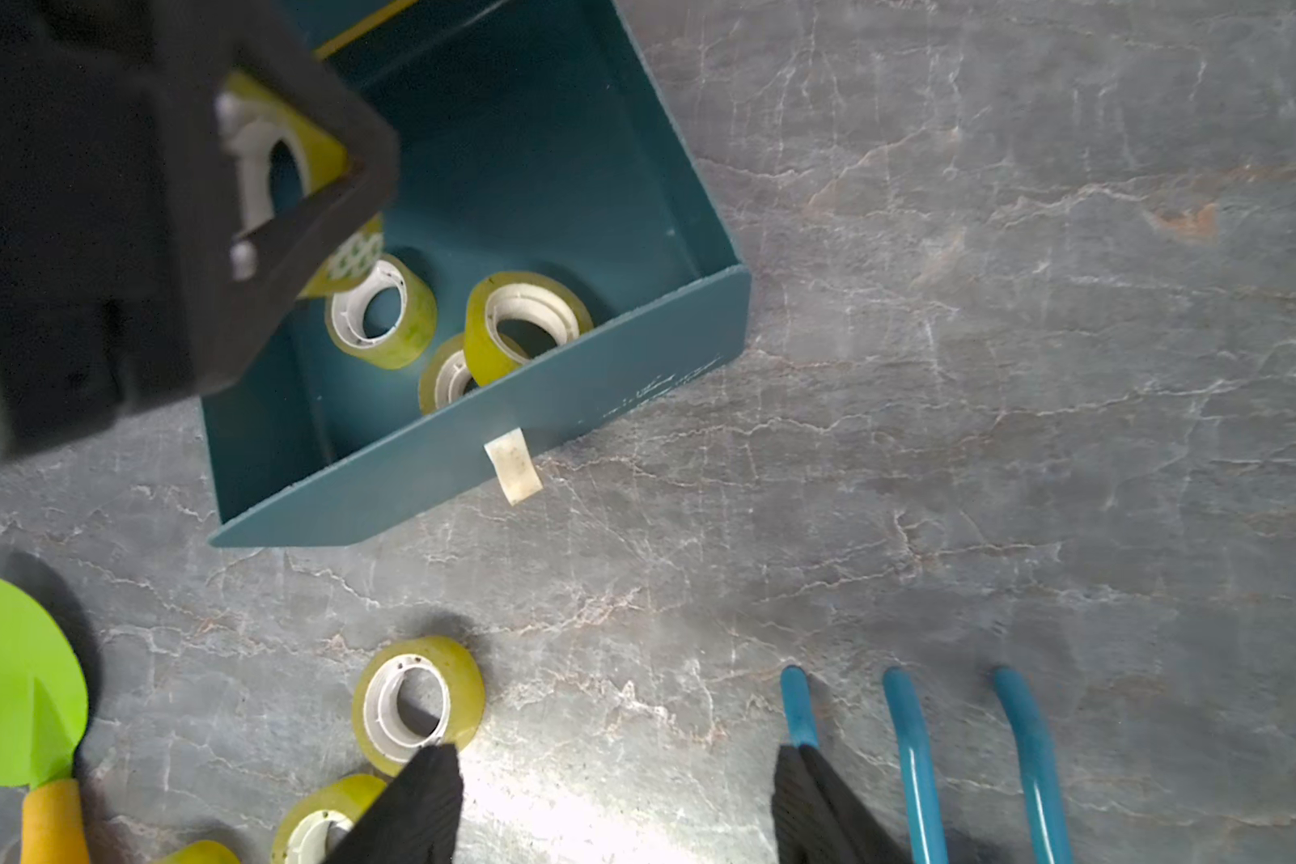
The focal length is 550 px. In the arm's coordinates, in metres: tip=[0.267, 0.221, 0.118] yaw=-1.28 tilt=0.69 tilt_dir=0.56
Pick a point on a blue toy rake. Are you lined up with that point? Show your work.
Blue toy rake: at (1048, 832)
Where the gripper would land if lowered vertically: (676, 682)
Error right in the image ≈ 0.103 m
Error up in the image ≈ -0.031 m
Image right, in the arm's axes = (cos(yaw), sin(yaw)) = (cos(-1.28), sin(-1.28)) = (0.287, -0.958)
Image up, in the arm's axes = (-sin(yaw), cos(yaw)) = (0.958, 0.287)
Move = error right · image right + error up · image up = 0.103 · (0.287, -0.958) + (-0.031) · (0.958, 0.287) = (0.000, -0.108) m
New position = tip + move = (0.267, 0.221) + (0.000, -0.108) = (0.267, 0.113) m
Distance to move = √(0.000² + (-0.108)²) = 0.108 m
Lined up (within 0.02 m)? 0.108 ≥ 0.02, so no
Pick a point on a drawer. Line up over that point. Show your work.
Drawer: at (381, 315)
Where the gripper would land if lowered vertically: (676, 682)
Error right in the image ≈ -0.129 m
Error up in the image ≈ 0.142 m
Image right, in the arm's axes = (cos(yaw), sin(yaw)) = (cos(-1.28), sin(-1.28)) = (0.287, -0.958)
Image up, in the arm's axes = (-sin(yaw), cos(yaw)) = (0.958, 0.287)
Move = error right · image right + error up · image up = -0.129 · (0.287, -0.958) + 0.142 · (0.958, 0.287) = (0.099, 0.164) m
New position = tip + move = (0.267, 0.221) + (0.099, 0.164) = (0.366, 0.385) m
Distance to move = √(0.099² + 0.164²) = 0.192 m
Lined up to begin with (within 0.02 m)? 0.192 ≥ 0.02, so no
